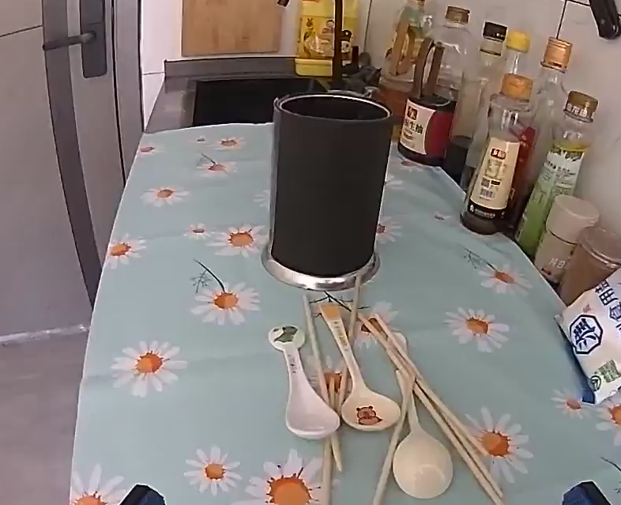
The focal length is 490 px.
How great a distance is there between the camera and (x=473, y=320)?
442 mm

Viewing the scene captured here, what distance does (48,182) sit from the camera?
4.367ft

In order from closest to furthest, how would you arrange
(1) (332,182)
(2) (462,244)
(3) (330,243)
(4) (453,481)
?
(4) (453,481)
(1) (332,182)
(3) (330,243)
(2) (462,244)

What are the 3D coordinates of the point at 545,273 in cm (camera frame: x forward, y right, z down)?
(50.0, 25.9, 1.5)

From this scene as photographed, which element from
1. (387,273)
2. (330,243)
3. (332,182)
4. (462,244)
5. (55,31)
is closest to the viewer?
(332,182)

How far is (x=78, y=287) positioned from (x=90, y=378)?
1.342 meters

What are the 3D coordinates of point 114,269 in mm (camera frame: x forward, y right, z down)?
(484, -206, 11)

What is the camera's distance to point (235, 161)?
721 mm

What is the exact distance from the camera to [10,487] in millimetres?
1126

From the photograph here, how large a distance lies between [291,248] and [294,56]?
944 mm

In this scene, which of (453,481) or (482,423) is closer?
(453,481)

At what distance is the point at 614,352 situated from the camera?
366 millimetres

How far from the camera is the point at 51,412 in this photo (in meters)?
1.363

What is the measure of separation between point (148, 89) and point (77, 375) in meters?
0.948

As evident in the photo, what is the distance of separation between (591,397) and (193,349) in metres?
0.346

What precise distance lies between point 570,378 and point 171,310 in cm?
36.7

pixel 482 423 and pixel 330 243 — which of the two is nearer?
pixel 482 423

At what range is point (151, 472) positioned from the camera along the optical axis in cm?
29.2

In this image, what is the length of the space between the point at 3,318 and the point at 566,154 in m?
1.776

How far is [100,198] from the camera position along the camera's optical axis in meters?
1.406

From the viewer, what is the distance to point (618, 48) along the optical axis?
44.0 centimetres

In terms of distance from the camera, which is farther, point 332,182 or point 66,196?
point 66,196

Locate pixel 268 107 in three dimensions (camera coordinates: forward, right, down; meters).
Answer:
(1.259, -0.117, -0.389)
